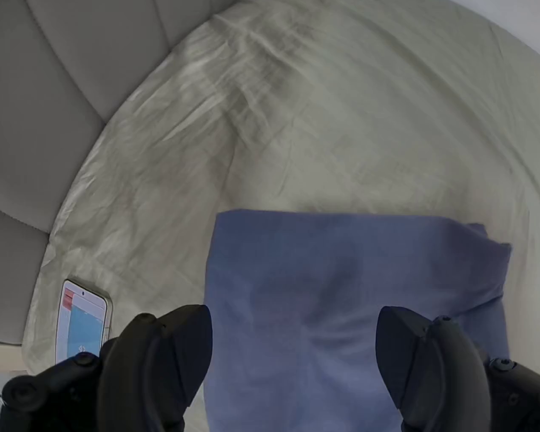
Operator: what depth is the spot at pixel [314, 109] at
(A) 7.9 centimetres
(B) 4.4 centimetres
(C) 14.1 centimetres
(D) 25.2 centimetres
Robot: D
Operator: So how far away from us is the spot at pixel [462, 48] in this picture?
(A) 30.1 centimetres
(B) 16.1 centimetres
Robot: A
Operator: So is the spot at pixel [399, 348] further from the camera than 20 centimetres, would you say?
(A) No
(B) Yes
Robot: A
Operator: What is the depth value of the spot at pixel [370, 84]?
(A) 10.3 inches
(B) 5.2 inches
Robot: A
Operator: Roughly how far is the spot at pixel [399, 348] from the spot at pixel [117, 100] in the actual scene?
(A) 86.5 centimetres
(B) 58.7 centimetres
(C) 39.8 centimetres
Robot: C
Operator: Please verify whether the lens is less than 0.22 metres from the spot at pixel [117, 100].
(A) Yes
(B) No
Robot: B
